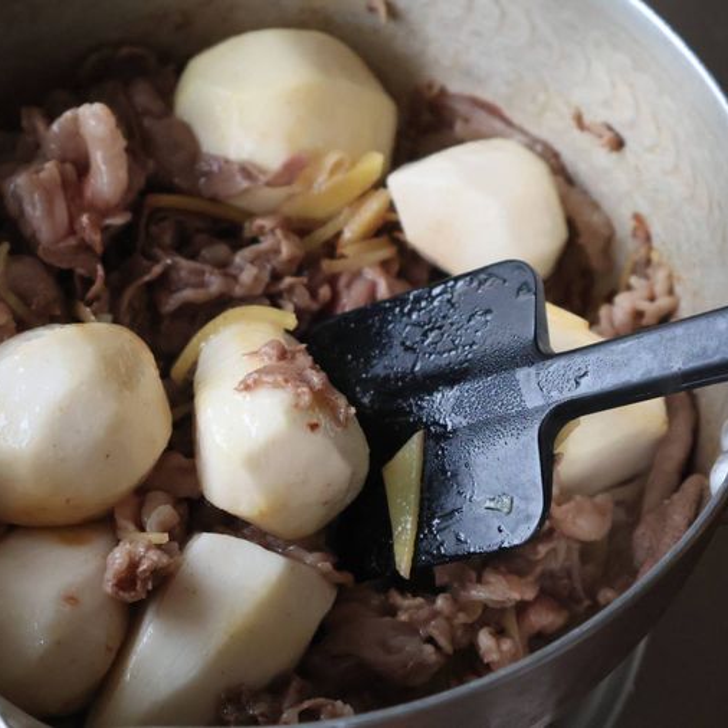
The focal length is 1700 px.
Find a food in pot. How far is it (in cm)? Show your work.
Pixel: (272, 432)
Edge pixels: (229, 325), (315, 530)
Apparent span = sqrt((315 - 229)**2 + (530 - 325)**2) = 222 px
Physical span ~ 4.9 cm
Depth = focal length * physical span / apparent span = 1700 * 4.9 / 222 = 37.5 cm
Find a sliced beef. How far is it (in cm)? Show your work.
Pixel: (297, 380)
Edge pixels: (249, 353), (351, 413)
Apparent span = sqrt((351 - 249)**2 + (413 - 353)**2) = 118 px
Physical span ~ 2.6 cm
Depth = focal length * physical span / apparent span = 1700 * 2.6 / 118 = 37.5 cm
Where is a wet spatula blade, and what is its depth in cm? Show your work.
Pixel: (452, 403)
Edge pixels: (426, 291), (487, 550)
Apparent span = sqrt((487 - 426)**2 + (550 - 291)**2) = 266 px
Physical span ~ 6.0 cm
Depth = focal length * physical span / apparent span = 1700 * 6.0 / 266 = 38.3 cm
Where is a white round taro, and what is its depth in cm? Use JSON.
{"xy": [61, 422], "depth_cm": 36.7}
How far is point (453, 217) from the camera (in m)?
0.430
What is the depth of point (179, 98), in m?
0.450
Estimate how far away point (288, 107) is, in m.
0.428
